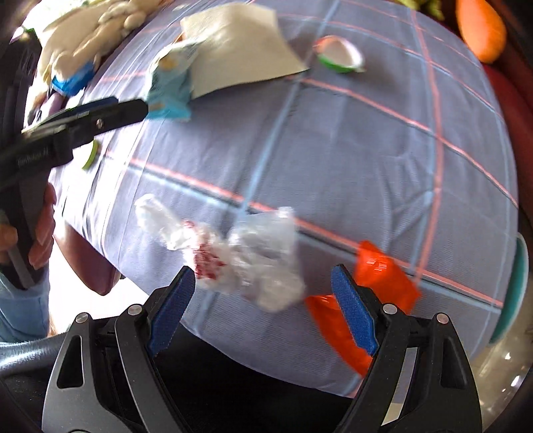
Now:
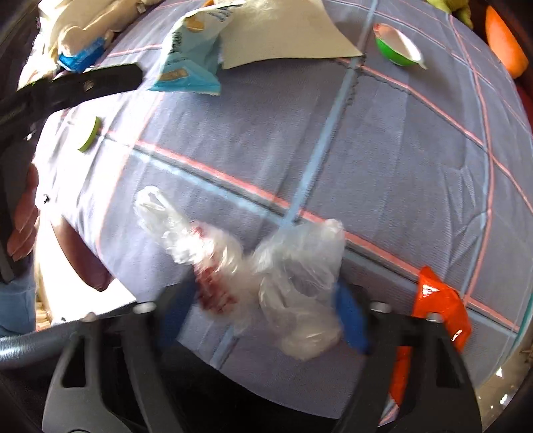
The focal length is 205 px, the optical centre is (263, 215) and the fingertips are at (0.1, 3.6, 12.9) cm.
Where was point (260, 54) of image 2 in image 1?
[221, 82]
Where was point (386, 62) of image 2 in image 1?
[330, 72]
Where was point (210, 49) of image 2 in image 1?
[183, 81]
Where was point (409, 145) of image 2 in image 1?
[344, 141]
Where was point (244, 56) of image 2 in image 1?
[208, 85]
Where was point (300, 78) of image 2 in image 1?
[253, 98]
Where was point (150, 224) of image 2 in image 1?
[148, 223]
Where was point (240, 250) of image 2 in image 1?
[220, 233]
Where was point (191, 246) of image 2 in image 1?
[184, 235]
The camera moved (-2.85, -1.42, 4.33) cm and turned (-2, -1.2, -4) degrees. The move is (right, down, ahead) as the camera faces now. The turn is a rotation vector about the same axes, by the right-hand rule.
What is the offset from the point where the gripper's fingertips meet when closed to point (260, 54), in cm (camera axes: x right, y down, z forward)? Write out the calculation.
Match in image 1: (221, 82)
Lens distortion: too large to triangulate
Depth ≈ 12.8 cm
Right of the camera ≈ -0.3 cm
Down from the camera ≈ -13.0 cm
From the fingertips = (right, down, depth) − fingertips = (-0.3, -13.0, 12.8) − (0.1, 3.6, 12.9) = (-0.4, -16.6, -0.1) cm
Between the fingers? no
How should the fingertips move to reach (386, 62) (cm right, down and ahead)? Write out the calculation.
Match in image 1: (330, 72)
Lens distortion: too large to triangulate
Depth ≈ 12.8 cm
Right of the camera ≈ 11.8 cm
Down from the camera ≈ -14.6 cm
From the fingertips = (right, down, depth) − fingertips = (11.8, -14.6, 12.8) − (0.1, 3.6, 12.9) = (11.7, -18.2, -0.1) cm
Between the fingers? no
